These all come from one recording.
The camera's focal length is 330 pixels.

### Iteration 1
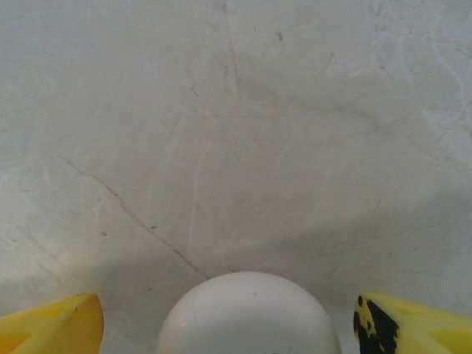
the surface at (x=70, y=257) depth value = 9.1 cm.
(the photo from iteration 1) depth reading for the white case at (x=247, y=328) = 7.5 cm.

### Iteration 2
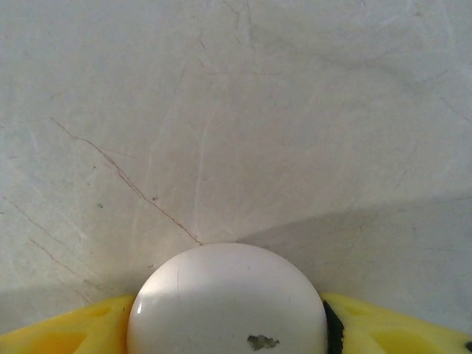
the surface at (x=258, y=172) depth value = 7.9 cm.
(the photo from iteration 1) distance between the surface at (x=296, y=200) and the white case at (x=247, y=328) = 3.4 cm.
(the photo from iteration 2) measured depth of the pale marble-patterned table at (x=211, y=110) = 7.4 cm.
